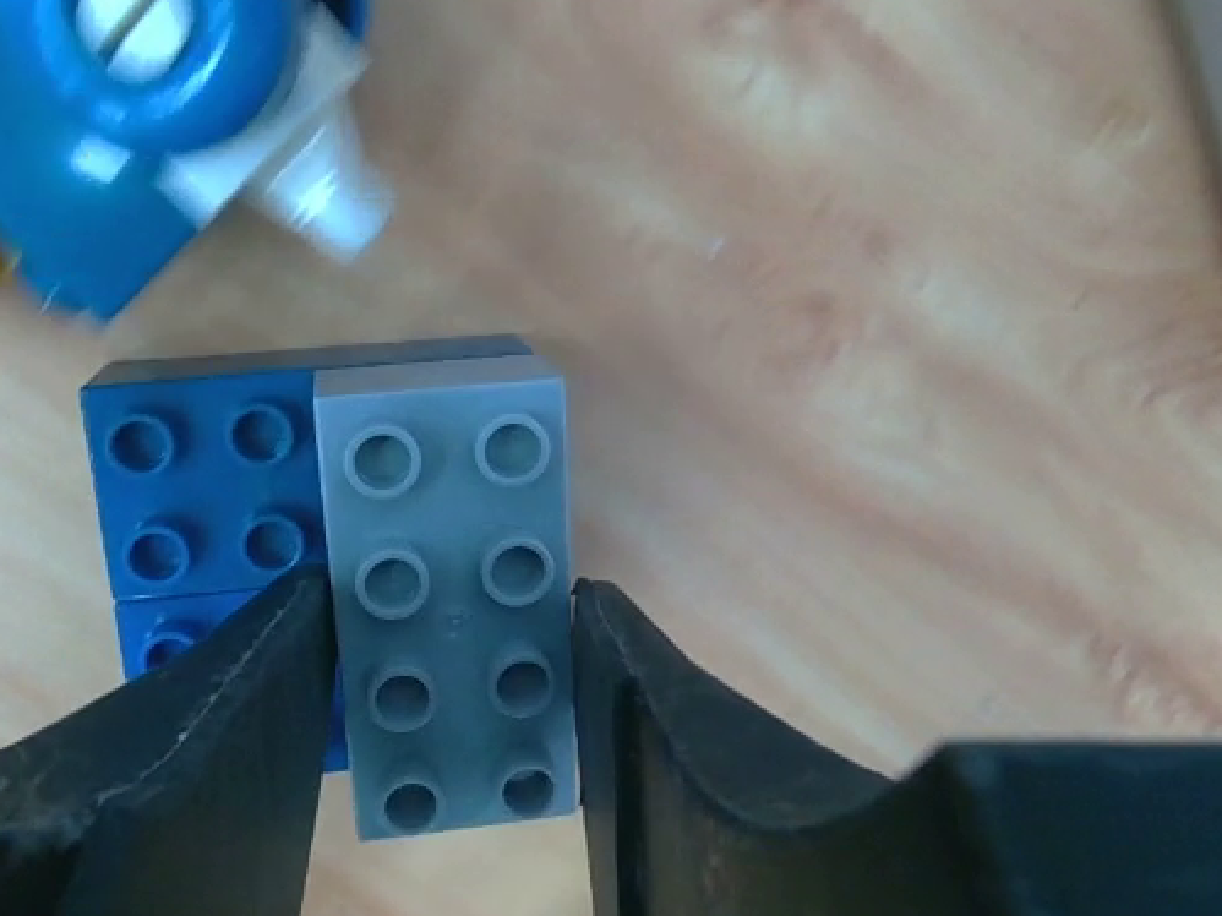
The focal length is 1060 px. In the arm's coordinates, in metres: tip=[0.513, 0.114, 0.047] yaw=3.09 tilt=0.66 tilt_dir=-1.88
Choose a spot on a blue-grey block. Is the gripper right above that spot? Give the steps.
Blue-grey block: pixel (439, 434)
Spot straight below the gripper: (449, 593)
Offset right in the picture ≈ -0.002 m
Offset up in the picture ≈ 0.026 m
Picture right, in the arm's axes = (cos(yaw), sin(yaw)) = (cos(3.09), sin(3.09)) = (-0.999, 0.052)
Picture up, in the arm's axes = (-sin(yaw), cos(yaw)) = (-0.052, -0.999)
Move = offset right × picture right + offset up × picture up = -0.002 × (-0.999, 0.052) + 0.026 × (-0.052, -0.999) = (0.001, -0.026) m
Target = tip + move = (0.513, 0.114) + (0.001, -0.026) = (0.514, 0.088) m
Distance to move = √(0.001² + (-0.026)²) = 0.026 m
Lined up (within 0.02 m)? 0.026 ≥ 0.02, so no
